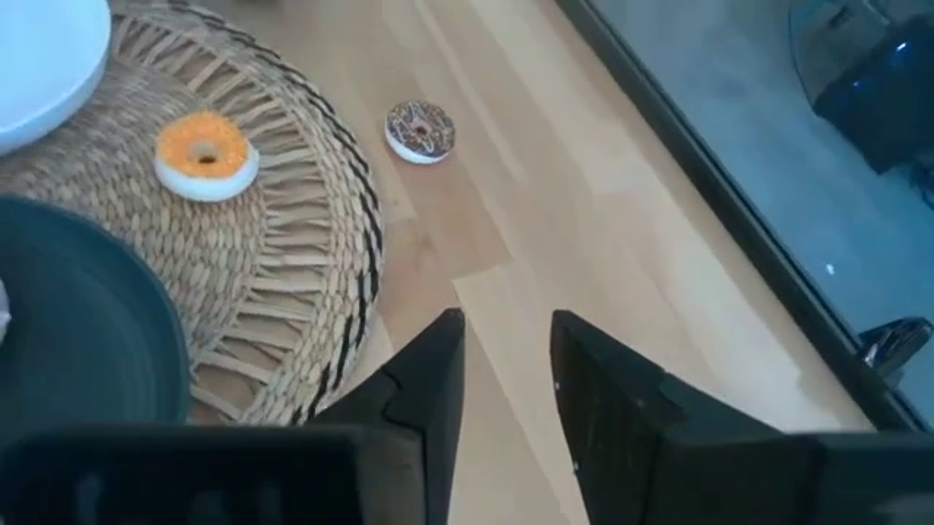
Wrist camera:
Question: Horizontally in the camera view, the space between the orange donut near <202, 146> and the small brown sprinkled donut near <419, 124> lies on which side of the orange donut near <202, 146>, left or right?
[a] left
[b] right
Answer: b

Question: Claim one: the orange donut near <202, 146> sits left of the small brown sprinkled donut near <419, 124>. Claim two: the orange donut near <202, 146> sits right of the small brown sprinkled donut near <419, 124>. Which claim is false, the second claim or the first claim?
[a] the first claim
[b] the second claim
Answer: b

